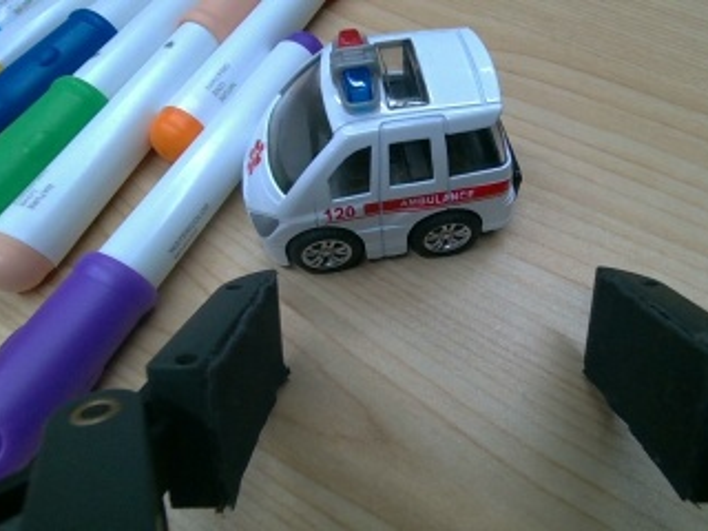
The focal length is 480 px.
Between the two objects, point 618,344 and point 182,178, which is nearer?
point 618,344

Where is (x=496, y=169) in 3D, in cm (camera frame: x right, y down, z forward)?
(2.9, -2.0, 9.6)

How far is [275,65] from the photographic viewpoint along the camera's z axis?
0.441ft

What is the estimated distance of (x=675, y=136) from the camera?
0.134 meters

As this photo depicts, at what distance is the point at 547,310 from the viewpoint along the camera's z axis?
0.109 m

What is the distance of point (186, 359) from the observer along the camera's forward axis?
65 mm

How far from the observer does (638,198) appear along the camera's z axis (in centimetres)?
12.4

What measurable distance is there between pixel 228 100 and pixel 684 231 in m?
0.124

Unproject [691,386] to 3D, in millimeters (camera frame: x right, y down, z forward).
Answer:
(45, 16, 61)

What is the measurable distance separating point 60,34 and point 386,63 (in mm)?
106

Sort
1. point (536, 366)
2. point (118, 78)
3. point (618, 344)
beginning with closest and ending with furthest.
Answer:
point (618, 344) → point (536, 366) → point (118, 78)

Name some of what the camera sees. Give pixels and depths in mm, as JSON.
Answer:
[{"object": "toy ambulance", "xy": [383, 149], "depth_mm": 90}, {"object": "purple marker", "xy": [91, 299], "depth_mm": 101}, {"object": "tabletop", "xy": [642, 131], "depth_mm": 136}]

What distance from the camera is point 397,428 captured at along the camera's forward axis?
0.099 meters

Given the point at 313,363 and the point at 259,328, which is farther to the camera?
the point at 313,363

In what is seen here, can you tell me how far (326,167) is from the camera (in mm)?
91

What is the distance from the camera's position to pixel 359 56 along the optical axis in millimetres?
89

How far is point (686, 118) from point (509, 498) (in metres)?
0.124

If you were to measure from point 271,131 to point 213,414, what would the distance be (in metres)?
0.063
